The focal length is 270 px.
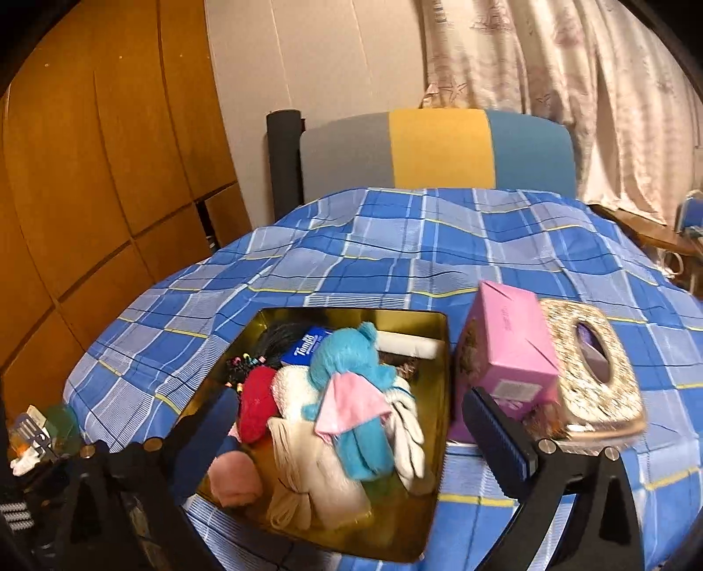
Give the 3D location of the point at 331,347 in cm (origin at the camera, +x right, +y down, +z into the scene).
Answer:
(-1.7, 3.8, 25.2)

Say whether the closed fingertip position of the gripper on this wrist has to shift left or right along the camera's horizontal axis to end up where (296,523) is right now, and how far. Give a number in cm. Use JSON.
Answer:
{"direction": "left", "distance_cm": 4.4}

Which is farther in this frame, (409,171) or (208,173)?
(208,173)

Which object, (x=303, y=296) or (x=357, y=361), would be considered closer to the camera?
(x=357, y=361)

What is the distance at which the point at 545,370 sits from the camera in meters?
0.142

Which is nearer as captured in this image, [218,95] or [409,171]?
[409,171]

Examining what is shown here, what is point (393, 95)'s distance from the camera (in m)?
0.919

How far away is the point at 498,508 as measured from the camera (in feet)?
0.532

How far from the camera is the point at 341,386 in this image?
224mm

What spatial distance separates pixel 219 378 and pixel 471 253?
56.2 centimetres

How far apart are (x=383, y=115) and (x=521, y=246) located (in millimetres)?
714

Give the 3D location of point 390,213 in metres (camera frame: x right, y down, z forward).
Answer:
(0.108, -0.247, 0.676)

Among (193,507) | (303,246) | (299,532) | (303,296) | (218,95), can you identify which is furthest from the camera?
(218,95)

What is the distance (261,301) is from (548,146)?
3.660ft

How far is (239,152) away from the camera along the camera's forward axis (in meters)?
1.226

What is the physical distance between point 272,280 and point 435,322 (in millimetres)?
371

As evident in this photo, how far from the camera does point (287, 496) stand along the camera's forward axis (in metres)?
0.179

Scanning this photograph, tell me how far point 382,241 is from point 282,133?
815mm

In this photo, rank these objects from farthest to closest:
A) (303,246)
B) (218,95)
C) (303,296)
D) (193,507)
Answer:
(218,95)
(303,246)
(303,296)
(193,507)

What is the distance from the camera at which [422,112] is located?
31.50 inches

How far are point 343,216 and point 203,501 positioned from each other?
2.407 ft

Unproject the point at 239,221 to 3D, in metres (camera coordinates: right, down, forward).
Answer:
(-0.610, -0.473, 1.358)

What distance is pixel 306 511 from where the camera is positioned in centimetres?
17.2

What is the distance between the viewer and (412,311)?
0.333m

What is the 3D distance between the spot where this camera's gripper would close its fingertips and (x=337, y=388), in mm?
100

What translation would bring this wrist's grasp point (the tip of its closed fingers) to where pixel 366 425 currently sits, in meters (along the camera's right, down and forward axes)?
(0.012, 0.055, 0.065)

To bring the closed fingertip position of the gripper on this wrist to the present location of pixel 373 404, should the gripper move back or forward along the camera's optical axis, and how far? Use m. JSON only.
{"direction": "forward", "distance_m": 0.076}
